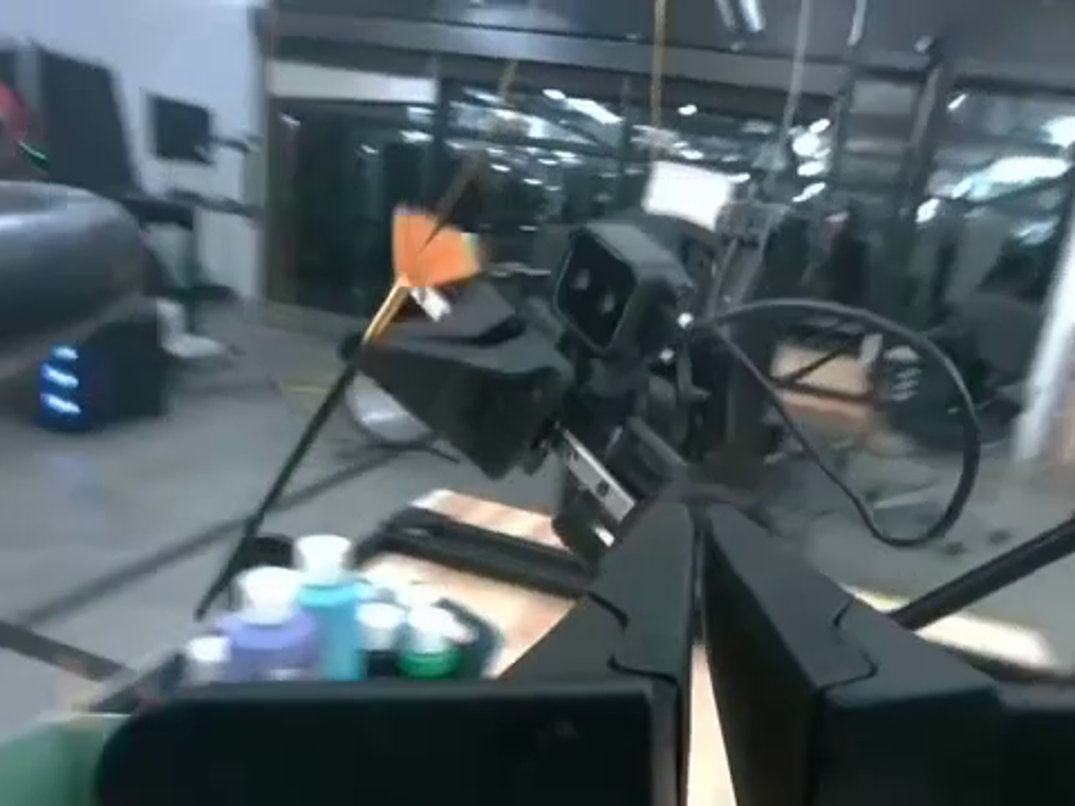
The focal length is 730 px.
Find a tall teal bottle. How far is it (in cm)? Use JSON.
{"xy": [330, 596], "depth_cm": 45.1}
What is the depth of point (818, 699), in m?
0.060
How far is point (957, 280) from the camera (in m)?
3.706
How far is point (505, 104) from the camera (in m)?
4.272
